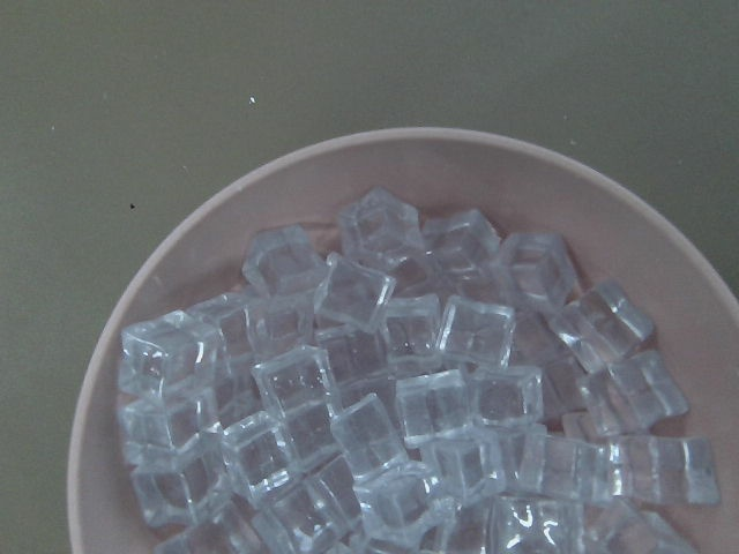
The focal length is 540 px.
The surface at <651, 498>: more than 370 millimetres from the lens or not?
No
Find out if the surface at <107, 336> is farther than 100 millimetres from the camera
Yes
Checking: how far is the surface at <721, 107> from my camera right now? Roughly is fine.
250 millimetres
Which is more close to camera, the surface at <262, 217> or the surface at <699, 200>?
The surface at <262, 217>
How much distance lies between the surface at <721, 107> and the surface at <696, 411>, point to point? Roughly is fine.
147 millimetres
How much depth separates the surface at <696, 411> from the surface at <76, 81>? Roughly is fine.
88 millimetres
In three-dimensional space, how far apart are the surface at <107, 336> and the surface at <76, 81>? Roughly is fine.
171 millimetres
